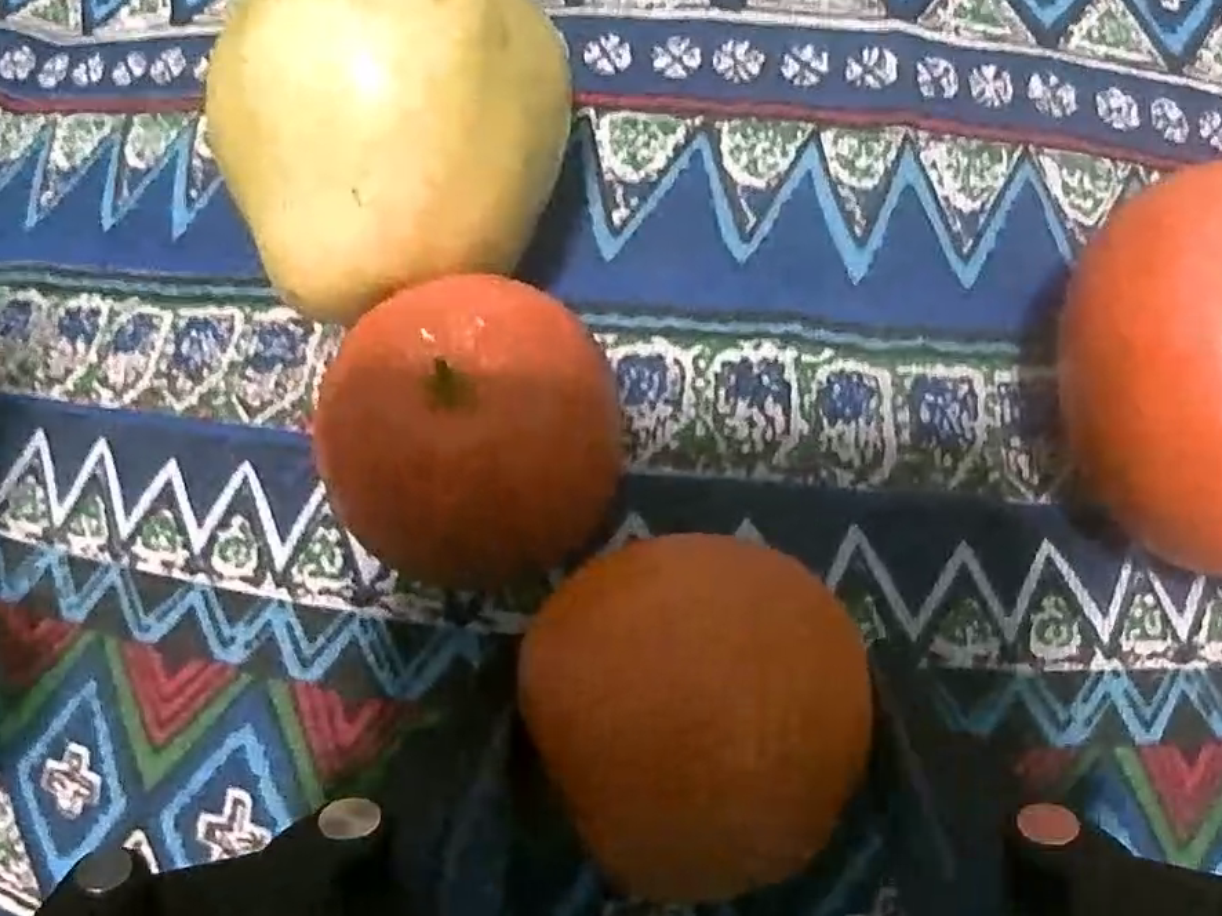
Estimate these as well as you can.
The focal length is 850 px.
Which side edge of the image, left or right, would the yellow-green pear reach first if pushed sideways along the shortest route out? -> left
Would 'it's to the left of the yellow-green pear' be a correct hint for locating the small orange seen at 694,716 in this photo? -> no
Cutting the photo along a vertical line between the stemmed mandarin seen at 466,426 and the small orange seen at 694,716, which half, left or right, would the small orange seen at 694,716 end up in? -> right
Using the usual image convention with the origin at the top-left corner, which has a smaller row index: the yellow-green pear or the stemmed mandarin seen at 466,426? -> the yellow-green pear
